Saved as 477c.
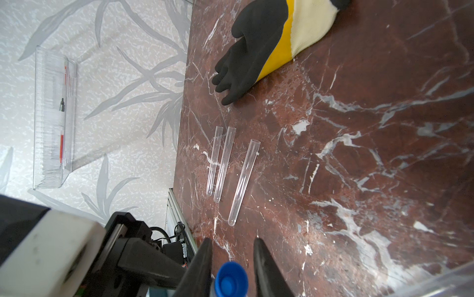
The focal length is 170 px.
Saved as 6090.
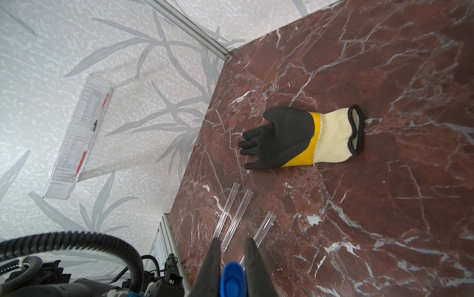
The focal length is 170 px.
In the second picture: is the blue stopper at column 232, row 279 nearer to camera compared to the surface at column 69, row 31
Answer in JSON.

{"answer": true}

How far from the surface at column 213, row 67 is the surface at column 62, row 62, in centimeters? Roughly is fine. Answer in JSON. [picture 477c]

{"answer_cm": 41}

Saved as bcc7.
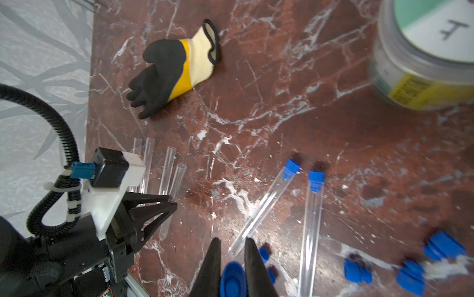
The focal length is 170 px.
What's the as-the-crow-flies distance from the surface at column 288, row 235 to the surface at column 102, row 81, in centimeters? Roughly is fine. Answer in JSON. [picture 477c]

{"answer_cm": 69}

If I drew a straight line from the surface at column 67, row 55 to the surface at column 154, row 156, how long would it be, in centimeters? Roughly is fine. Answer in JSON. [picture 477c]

{"answer_cm": 39}

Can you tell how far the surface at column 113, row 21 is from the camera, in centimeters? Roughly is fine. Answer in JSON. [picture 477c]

{"answer_cm": 54}

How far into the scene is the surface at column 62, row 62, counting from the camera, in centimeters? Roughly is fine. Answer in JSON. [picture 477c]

{"answer_cm": 44}

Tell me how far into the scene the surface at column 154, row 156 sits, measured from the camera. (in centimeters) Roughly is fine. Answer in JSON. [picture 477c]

{"answer_cm": 70}

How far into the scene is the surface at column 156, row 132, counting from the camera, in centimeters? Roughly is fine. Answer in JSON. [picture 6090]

{"answer_cm": 68}

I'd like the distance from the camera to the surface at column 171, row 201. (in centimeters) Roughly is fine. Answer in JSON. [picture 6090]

{"answer_cm": 77}

